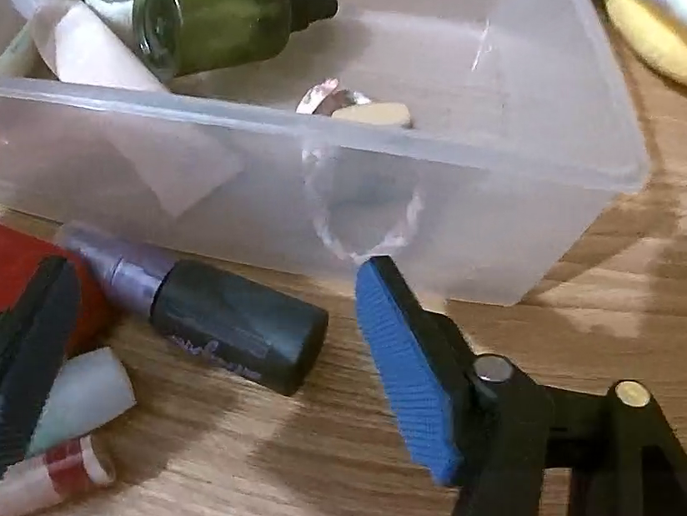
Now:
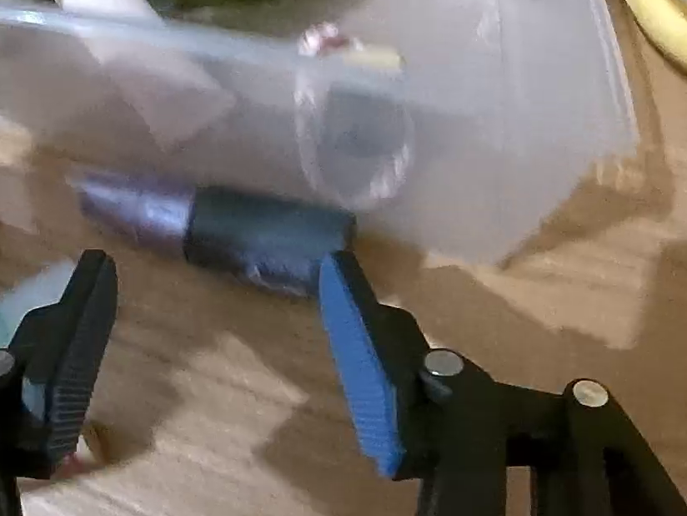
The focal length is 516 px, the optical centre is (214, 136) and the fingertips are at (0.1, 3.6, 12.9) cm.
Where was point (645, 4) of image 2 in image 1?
[634, 24]
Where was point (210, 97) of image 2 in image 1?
[216, 163]
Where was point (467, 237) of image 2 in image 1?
[482, 277]
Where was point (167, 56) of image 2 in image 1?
[171, 123]
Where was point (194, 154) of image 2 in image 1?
[202, 221]
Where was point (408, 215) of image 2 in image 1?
[422, 260]
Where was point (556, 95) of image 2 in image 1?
[561, 132]
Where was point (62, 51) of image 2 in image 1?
[62, 121]
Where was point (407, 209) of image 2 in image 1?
[421, 254]
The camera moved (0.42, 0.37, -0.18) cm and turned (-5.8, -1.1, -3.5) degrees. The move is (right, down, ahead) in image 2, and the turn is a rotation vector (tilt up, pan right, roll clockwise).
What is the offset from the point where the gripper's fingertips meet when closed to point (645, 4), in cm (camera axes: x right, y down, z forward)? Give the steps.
Same point in image 1: (634, 24)
Lens distortion: too large to triangulate
Depth ≈ 16.7 cm
Right of the camera ≈ 19.6 cm
Down from the camera ≈ -6.0 cm
From the fingertips = (right, down, depth) − fingertips = (19.6, -6.0, 16.7) − (0.1, 3.6, 12.9) = (19.5, -9.6, 3.8) cm
Between the fingers? no
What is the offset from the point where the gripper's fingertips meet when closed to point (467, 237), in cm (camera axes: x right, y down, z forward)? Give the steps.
Same point in image 1: (482, 277)
Lens distortion: too large to triangulate
Depth ≈ 13.5 cm
Right of the camera ≈ 7.4 cm
Down from the camera ≈ 2.9 cm
From the fingertips = (right, down, depth) − fingertips = (7.4, 2.9, 13.5) − (0.1, 3.6, 12.9) = (7.3, -0.7, 0.6) cm
Between the fingers? no
